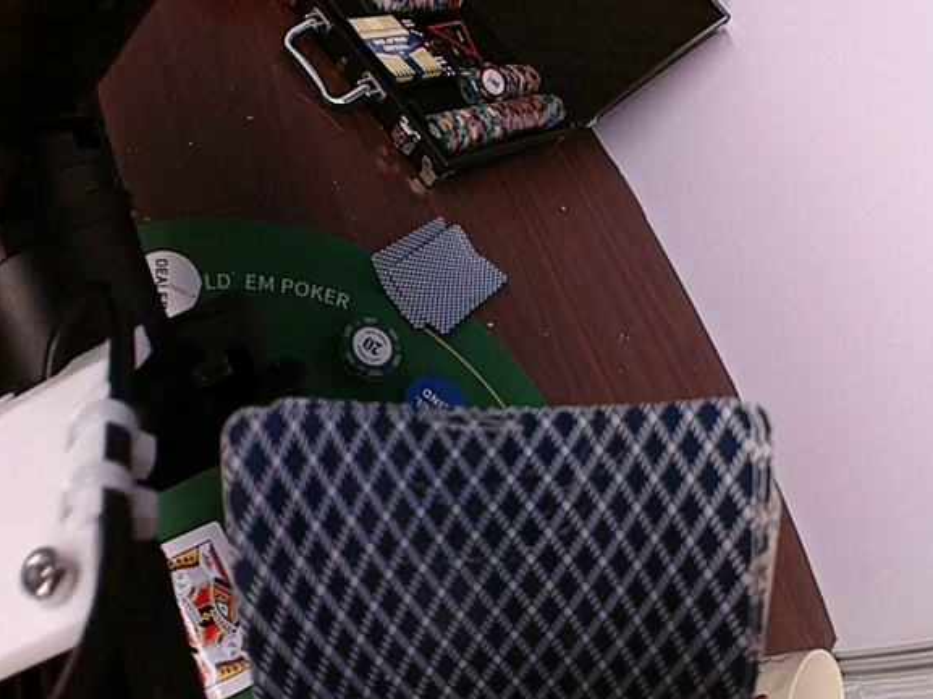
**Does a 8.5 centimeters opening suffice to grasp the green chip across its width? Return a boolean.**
true

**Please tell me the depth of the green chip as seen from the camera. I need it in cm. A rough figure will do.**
34

